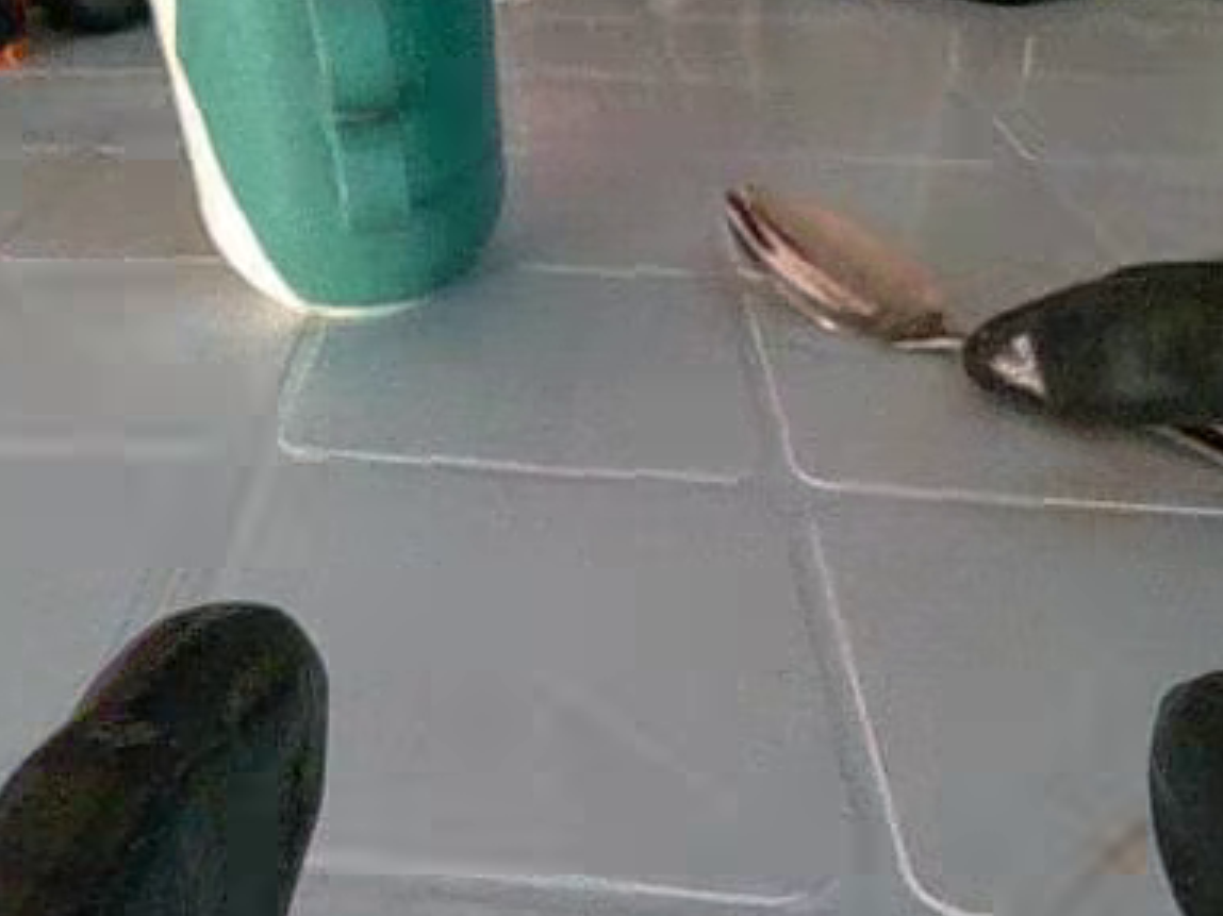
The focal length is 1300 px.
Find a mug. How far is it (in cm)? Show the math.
Location: (333, 78)
Opposite edges: (169, 90), (498, 70)
Apparent span = sqrt((498 - 169)^2 + (90 - 70)^2) = 330 px
Physical span ≈ 7.6 cm
Distance = focal length * physical span / apparent span = 1300 * 7.6 / 330 = 29.9 cm
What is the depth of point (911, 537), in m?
0.243
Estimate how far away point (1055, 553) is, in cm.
23.8
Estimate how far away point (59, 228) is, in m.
0.387
